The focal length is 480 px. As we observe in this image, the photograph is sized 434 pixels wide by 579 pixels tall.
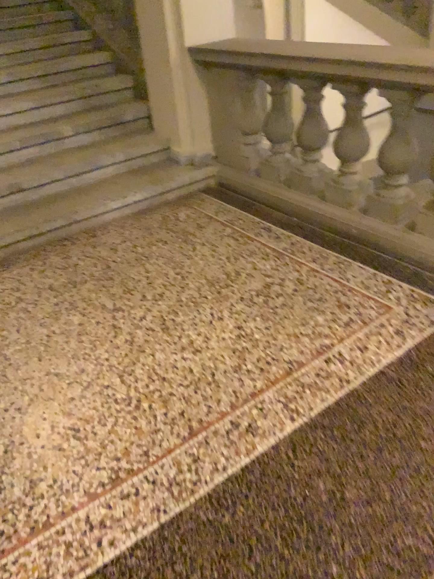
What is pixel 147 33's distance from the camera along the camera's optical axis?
3.11m

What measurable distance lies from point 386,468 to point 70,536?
90cm

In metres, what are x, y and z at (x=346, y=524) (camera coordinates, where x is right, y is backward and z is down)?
(0.34, -1.25, 0.63)

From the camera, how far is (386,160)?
2262mm

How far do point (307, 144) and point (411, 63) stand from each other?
73 cm

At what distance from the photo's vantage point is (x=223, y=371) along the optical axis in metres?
1.78

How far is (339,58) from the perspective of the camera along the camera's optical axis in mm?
2139

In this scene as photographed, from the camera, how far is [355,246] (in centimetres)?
244

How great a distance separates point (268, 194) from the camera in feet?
9.64

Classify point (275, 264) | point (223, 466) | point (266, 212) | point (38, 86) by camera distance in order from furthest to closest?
point (38, 86) > point (266, 212) > point (275, 264) > point (223, 466)

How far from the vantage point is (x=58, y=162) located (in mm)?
3131

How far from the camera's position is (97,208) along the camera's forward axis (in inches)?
113

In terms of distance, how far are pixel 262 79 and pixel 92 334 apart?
174cm

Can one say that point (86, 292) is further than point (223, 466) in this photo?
Yes

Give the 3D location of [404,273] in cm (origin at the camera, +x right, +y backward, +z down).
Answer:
(86, -220, -4)

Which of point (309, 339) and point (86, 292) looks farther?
point (86, 292)

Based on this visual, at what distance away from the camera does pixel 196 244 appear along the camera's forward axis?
8.69ft

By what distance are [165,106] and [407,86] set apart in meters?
1.82

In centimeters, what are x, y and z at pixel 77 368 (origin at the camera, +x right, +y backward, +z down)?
(-54, -187, 33)

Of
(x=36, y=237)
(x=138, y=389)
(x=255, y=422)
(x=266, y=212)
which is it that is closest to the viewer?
(x=255, y=422)

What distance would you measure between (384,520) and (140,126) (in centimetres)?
308

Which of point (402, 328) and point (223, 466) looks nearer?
point (223, 466)

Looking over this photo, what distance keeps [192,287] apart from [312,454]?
3.44ft
